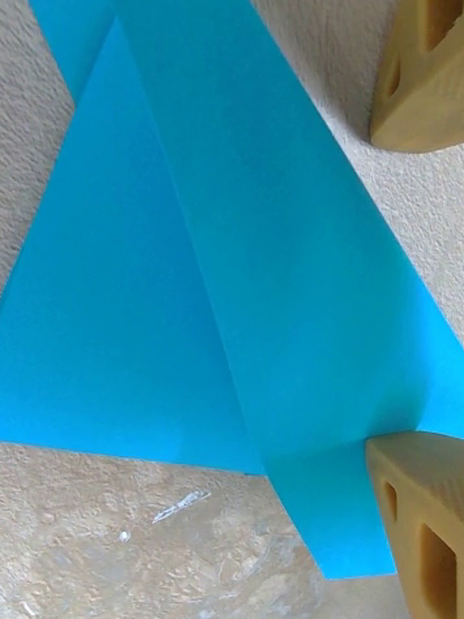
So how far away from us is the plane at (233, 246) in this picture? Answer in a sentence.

That's 7.4 cm.

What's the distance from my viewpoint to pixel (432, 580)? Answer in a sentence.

It's roughly 7.5 cm from the lens.

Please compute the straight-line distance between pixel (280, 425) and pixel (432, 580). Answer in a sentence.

I'd say 3.0 cm.

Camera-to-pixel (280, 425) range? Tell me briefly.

About 8.8 cm.

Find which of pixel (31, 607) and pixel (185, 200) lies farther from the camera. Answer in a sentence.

Pixel (31, 607) is the farther one.

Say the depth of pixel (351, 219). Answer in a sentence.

The depth is 7.9 cm.

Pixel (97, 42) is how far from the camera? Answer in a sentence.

Pixel (97, 42) sits about 6.0 cm away.

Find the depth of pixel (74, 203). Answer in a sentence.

The depth is 6.6 cm.

